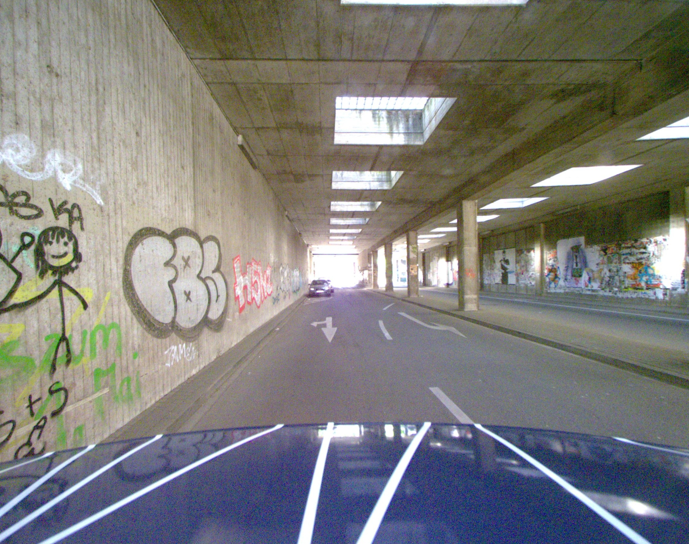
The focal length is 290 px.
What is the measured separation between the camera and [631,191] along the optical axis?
12842 millimetres

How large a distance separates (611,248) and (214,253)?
17.4 meters

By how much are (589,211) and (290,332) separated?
16.1m

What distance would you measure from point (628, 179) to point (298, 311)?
13995mm

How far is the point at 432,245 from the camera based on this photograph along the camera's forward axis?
3457 centimetres

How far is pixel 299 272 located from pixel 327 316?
894 cm

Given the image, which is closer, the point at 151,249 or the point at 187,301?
the point at 151,249

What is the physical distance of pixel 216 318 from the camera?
5239 mm

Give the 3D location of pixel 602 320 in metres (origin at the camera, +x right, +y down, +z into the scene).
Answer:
(8.40, 1.61, 9.76)

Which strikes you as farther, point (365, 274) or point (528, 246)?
point (365, 274)

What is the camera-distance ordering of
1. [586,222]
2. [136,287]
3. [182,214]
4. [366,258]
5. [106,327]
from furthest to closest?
[366,258]
[586,222]
[182,214]
[136,287]
[106,327]

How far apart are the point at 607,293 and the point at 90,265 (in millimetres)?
19033

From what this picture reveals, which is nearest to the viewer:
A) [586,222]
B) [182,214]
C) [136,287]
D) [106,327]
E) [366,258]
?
[106,327]

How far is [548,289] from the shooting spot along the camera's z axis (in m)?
18.0

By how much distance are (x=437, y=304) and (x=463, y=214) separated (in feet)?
17.2

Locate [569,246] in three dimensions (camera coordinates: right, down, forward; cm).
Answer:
(1236, -139, 1651)

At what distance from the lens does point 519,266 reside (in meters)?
20.8

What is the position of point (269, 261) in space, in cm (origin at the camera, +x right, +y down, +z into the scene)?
(-281, -37, 1045)

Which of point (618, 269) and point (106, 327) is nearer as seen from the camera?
point (106, 327)

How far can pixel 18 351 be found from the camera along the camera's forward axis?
72.5 inches

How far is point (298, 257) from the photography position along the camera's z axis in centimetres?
2037

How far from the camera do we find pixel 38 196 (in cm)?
203

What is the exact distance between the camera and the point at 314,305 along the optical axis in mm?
16457
